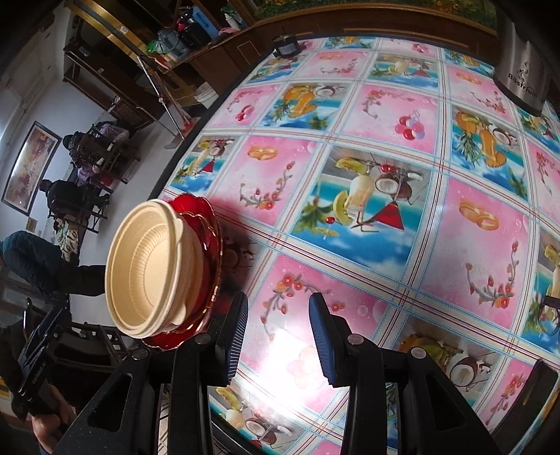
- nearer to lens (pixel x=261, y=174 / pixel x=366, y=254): pixel x=366, y=254
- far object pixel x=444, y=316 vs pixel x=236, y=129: pixel x=236, y=129
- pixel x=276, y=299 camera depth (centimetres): 21.9
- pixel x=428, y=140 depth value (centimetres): 19.3
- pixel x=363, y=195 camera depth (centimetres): 21.3
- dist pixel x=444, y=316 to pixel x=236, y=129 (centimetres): 41.1
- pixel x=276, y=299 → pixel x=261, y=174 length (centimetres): 16.7
